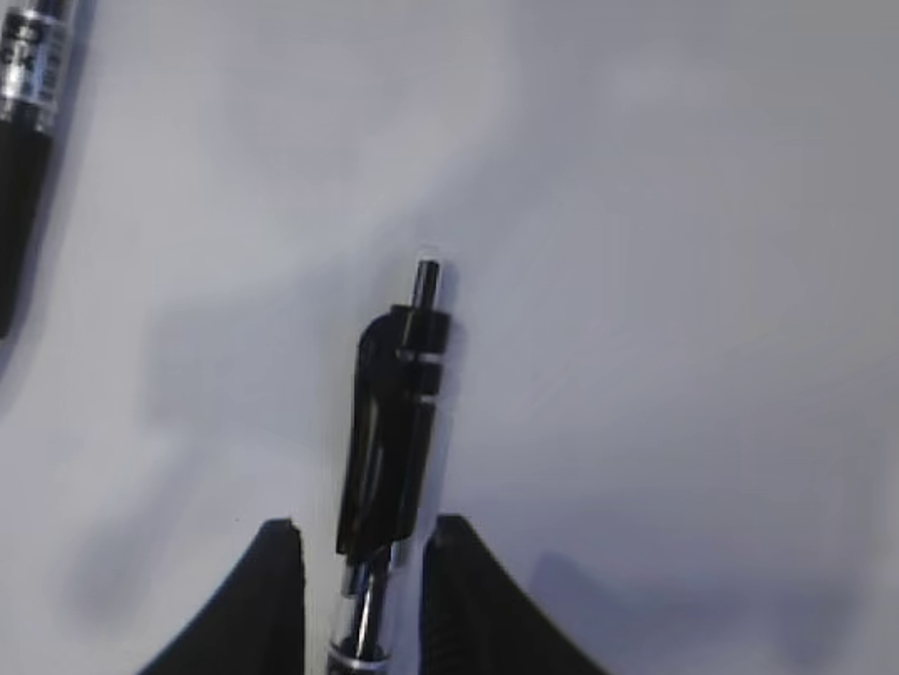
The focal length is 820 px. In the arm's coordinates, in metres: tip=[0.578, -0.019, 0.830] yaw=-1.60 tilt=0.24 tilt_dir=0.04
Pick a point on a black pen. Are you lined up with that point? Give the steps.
Black pen: at (388, 435)
Spot straight below the gripper: (359, 474)
Offset right in the image ≈ 0.005 m
Offset up in the image ≈ 0.007 m
Image right, in the arm's axes = (cos(yaw), sin(yaw)) = (cos(-1.60), sin(-1.60)) = (-0.029, -1.000)
Image up, in the arm's axes = (-sin(yaw), cos(yaw)) = (1.000, -0.029)
Move = offset right · image right + offset up · image up = 0.005 · (-0.029, -1.000) + 0.007 · (1.000, -0.029) = (0.007, -0.005) m
New position = tip + move = (0.578, -0.019) + (0.007, -0.005) = (0.585, -0.024) m
Distance to move = √(0.007² + (-0.005)²) = 0.009 m
Lined up (within 0.02 m)? 0.009 < 0.02, so yes
